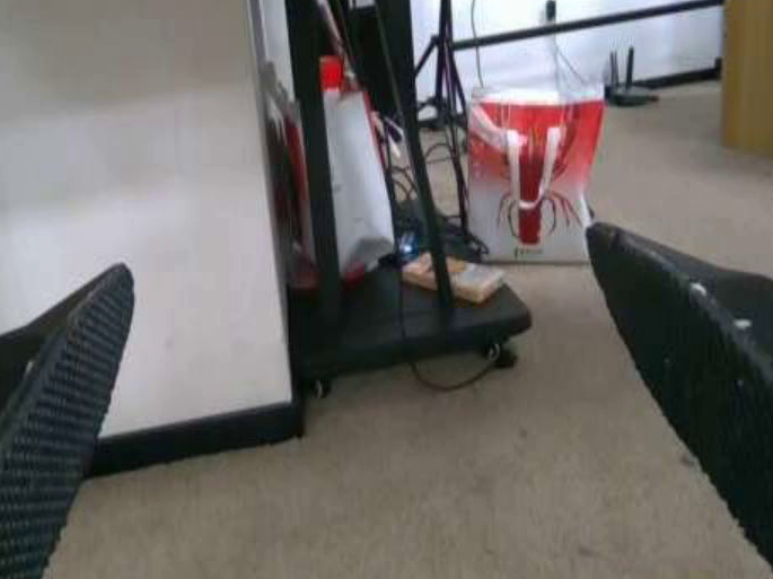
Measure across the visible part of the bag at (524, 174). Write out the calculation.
Physical span ≈ 25.7 cm
Opposite edges: (470, 174), (588, 174)
Span in the image = 588 - 470 = 118 px
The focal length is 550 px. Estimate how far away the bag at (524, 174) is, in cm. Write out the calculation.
Depth = focal length × physical span / span in the image = 550 × 25.7 / 118 = 119.8 cm
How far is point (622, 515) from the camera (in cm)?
66.9
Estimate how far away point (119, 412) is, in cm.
87.4
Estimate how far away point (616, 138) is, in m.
2.217
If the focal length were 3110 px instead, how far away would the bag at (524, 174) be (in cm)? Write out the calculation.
Depth = focal length × physical span / span in the image = 3110 × 25.7 / 118 = 677.3 cm
